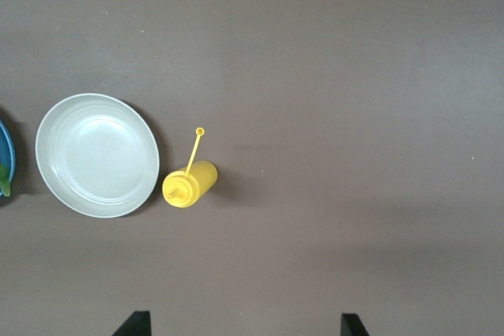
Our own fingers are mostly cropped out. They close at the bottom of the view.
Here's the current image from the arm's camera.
For a straight-on approach to the yellow squeeze bottle at pixel (185, 186), what lateral and vertical repositioning does the gripper need first? Answer in inches. Round it. Answer in a sentence.

Depth aside, aligning with the yellow squeeze bottle at pixel (185, 186) needs a move of 4 inches to the left and 2 inches up.

How far in the gripper's pointing direction does the yellow squeeze bottle at pixel (185, 186) lie beyond the fingertips? Answer in inches. Round it. Answer in a sentence.

The gripper's remaining advance to be level with the yellow squeeze bottle at pixel (185, 186) is 9 inches.

